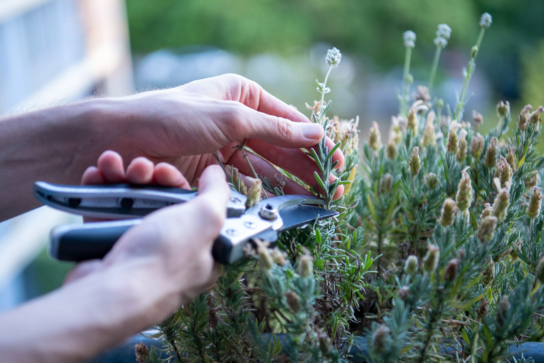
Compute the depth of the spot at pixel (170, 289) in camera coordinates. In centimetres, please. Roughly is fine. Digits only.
35

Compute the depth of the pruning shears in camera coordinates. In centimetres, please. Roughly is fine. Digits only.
41

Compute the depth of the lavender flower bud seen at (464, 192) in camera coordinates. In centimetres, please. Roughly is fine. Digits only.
38

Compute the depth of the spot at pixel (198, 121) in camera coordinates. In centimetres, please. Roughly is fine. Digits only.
48

